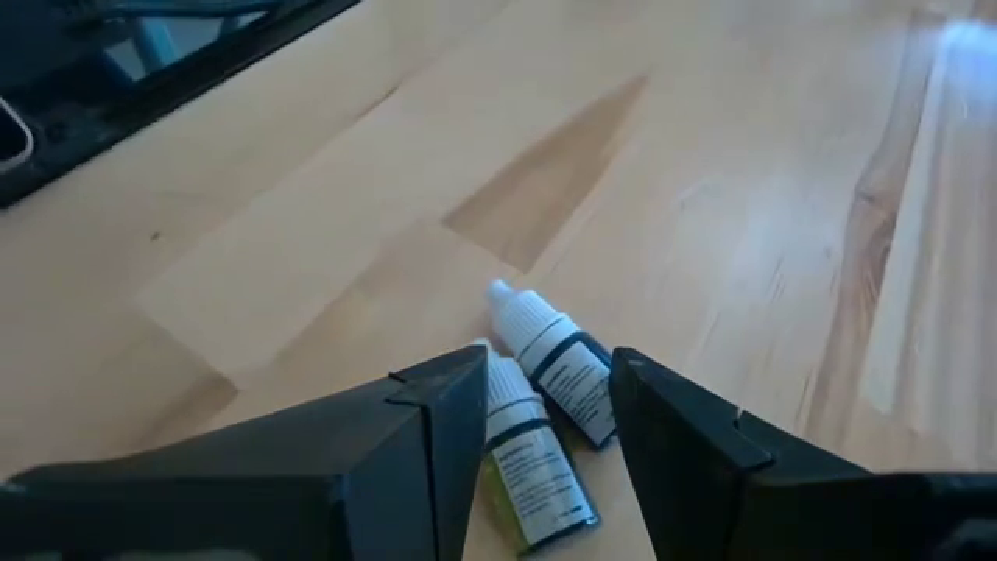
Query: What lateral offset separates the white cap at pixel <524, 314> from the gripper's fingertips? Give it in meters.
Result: 0.007m to the left.
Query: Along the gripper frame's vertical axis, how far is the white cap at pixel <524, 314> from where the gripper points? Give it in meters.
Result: 0.013m up.
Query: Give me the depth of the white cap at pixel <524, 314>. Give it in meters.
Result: Roughly 0.104m.
